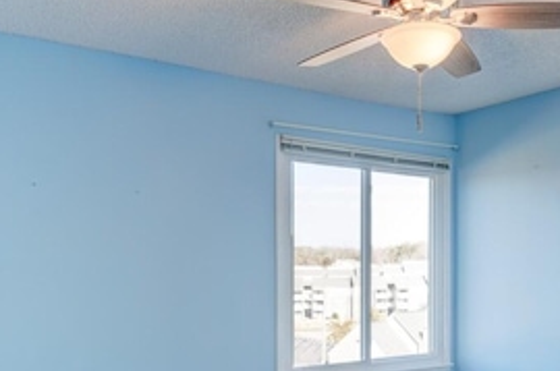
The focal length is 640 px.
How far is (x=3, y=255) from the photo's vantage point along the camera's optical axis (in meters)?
3.66

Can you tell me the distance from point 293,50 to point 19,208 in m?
1.79

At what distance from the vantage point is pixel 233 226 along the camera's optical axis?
438 cm

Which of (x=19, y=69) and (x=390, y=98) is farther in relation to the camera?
(x=390, y=98)

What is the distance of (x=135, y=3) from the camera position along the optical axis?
3.38 m

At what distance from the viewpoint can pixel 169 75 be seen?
4299 millimetres

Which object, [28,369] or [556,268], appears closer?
[28,369]

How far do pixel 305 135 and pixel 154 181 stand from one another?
118cm

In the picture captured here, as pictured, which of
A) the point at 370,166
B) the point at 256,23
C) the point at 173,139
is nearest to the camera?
the point at 256,23

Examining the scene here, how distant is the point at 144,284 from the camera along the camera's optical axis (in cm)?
403

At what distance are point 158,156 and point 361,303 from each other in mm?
1886

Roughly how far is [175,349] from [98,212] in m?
0.96

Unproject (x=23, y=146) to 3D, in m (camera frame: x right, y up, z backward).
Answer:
(-1.40, 0.19, -3.80)

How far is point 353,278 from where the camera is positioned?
4883 millimetres

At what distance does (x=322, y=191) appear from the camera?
4829mm

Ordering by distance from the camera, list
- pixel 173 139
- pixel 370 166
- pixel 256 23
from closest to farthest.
1. pixel 256 23
2. pixel 173 139
3. pixel 370 166

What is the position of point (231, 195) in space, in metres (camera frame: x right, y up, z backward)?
(-0.31, -0.09, -4.41)

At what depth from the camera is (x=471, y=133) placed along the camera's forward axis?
5326 millimetres

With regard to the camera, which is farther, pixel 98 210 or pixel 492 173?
pixel 492 173

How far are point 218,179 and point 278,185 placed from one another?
0.44m

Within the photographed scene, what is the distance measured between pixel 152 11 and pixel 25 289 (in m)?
1.65

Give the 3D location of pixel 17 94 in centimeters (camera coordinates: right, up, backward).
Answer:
(-142, 47, -382)

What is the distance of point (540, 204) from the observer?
4670 millimetres
